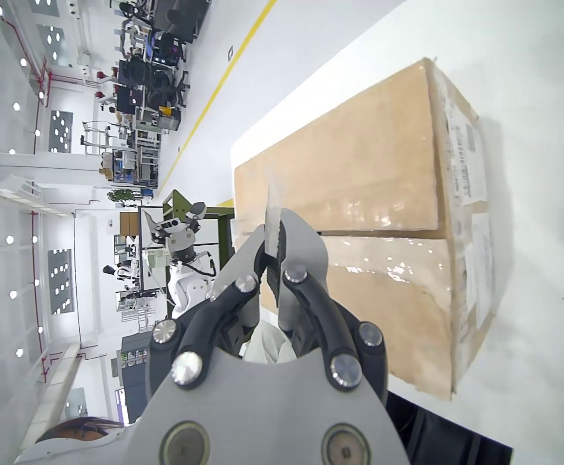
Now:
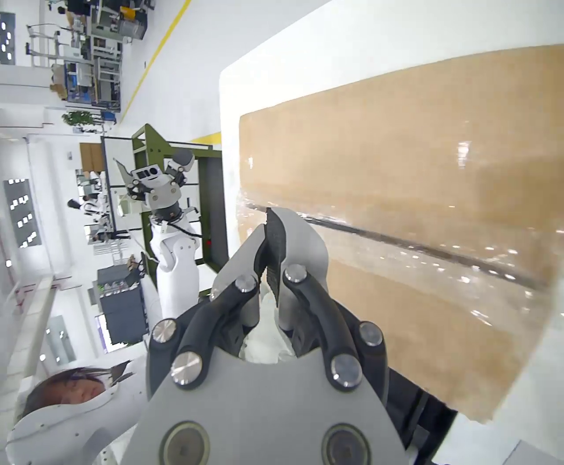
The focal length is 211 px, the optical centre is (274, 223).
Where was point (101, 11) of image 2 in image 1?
[143, 110]
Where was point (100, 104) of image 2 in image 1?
[141, 183]
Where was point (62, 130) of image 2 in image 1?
[106, 205]
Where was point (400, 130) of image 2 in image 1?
[325, 152]
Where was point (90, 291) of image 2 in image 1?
[113, 361]
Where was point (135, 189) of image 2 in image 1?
[157, 234]
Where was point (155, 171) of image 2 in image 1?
[176, 223]
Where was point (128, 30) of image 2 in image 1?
[166, 124]
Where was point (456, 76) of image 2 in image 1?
[348, 109]
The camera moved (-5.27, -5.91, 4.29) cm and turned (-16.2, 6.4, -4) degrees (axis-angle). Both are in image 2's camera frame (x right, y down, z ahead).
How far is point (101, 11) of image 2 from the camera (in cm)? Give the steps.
Match in image 1: (143, 110)
Lens distortion: too large to triangulate
Depth by eye ~ 291.6 cm
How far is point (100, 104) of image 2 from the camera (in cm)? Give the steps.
Match in image 1: (141, 183)
Lens distortion: too large to triangulate
Depth by eye ~ 464.6 cm
